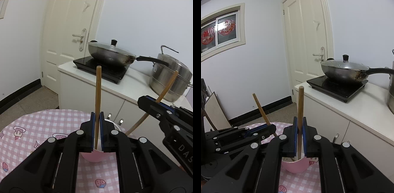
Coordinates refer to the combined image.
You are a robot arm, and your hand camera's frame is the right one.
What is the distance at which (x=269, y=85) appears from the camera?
1.60 meters

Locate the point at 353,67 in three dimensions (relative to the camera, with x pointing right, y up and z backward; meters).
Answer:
(0.348, 0.185, -0.476)

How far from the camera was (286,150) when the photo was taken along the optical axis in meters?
0.07

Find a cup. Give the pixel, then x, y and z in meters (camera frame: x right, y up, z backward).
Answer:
(295, 166), at (-0.005, -0.158, -0.163)

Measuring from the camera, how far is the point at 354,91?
0.38m

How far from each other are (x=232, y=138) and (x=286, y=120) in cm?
136.9

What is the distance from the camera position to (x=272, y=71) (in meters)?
1.52

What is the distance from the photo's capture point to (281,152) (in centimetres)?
6.6

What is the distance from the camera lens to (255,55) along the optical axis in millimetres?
1263

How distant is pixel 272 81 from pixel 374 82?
1.51 m

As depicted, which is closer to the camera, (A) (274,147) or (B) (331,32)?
(A) (274,147)

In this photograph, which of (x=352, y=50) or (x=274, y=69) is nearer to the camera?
(x=352, y=50)

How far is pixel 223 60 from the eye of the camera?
3.275 ft

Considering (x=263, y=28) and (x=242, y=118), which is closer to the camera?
(x=263, y=28)

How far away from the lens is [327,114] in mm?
412

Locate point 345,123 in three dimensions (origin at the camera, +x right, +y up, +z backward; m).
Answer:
(0.196, -0.109, -0.330)

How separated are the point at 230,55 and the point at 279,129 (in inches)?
55.42

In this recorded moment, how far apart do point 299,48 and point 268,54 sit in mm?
549
